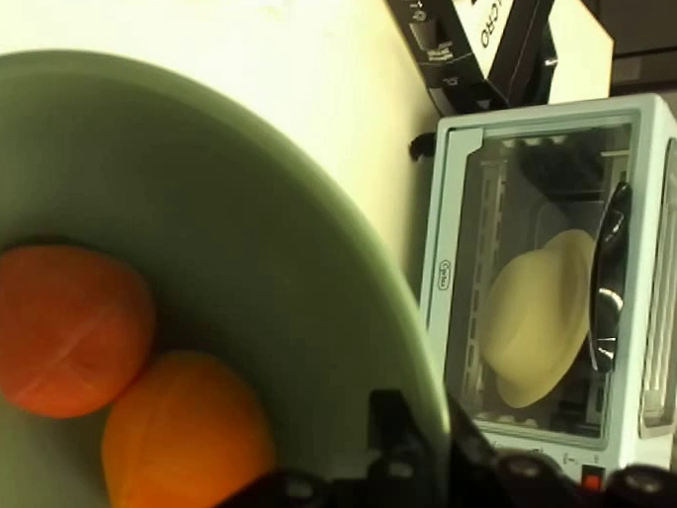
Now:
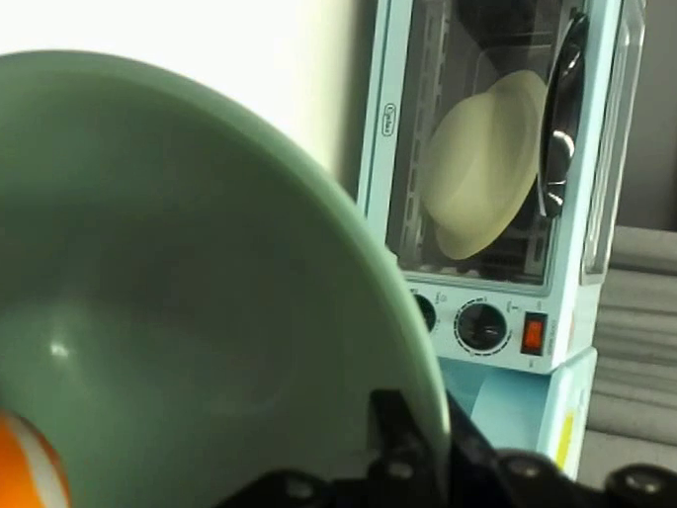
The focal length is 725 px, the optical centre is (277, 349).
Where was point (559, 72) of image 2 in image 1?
[604, 235]
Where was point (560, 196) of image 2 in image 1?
[611, 350]
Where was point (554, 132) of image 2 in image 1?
[600, 290]
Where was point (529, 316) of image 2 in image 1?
[586, 470]
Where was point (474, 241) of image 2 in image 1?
[533, 390]
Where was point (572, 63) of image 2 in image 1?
[616, 227]
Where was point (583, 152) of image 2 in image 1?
[633, 308]
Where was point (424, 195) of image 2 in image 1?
[483, 344]
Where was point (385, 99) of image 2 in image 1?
[441, 256]
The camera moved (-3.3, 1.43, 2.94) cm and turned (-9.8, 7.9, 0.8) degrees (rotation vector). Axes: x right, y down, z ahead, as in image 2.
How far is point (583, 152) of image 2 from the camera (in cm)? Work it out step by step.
In image 1: (633, 308)
Lens distortion: small
Without the rotation = (633, 308) rotated by (9.8, -7.9, -0.8) degrees = (521, 183)
Disparity in x = 521 - 583 = -62 px
Pixels from centre = 521 - 277 = 244 px
Depth = (focal length * move right - pixels from centre * move ahead) / disparity = (725 * (-3.3) - 244 * 2.94) / (-62) = (-2392.5 - 717.36) / (-62) = -3109.86 / (-62) = 50.2 cm
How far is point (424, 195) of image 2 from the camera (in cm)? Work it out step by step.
In image 1: (483, 344)
Lens distortion: small
Without the rotation = (483, 344) rotated by (9.8, -7.9, -0.8) degrees = (380, 218)
Disparity in x = 380 - 424 = -44 px
Pixels from centre = 380 - 277 = 103 px
Depth = (focal length * move right - pixels from centre * move ahead) / disparity = (725 * (-3.3) - 103 * 2.94) / (-44) = (-2392.5 - 302.82) / (-44) = -2695.32 / (-44) = 61.3 cm
